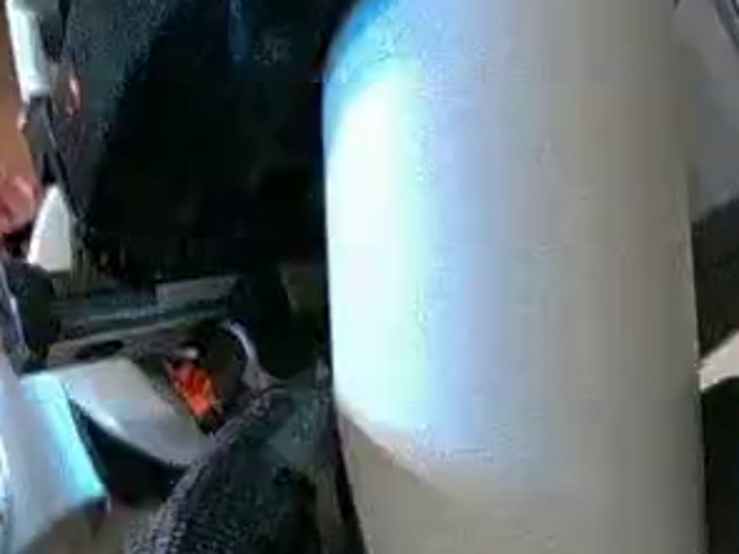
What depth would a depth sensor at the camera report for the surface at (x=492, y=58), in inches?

3.6 inches.

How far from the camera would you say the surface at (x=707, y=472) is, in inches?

3.7 inches.

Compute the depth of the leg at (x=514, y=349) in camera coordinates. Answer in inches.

3.5 inches.

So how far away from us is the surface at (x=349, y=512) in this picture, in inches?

3.8 inches.

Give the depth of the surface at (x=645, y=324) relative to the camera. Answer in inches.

3.6 inches.

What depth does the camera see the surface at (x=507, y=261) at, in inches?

3.5 inches.

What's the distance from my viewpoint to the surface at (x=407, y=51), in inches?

3.7 inches.

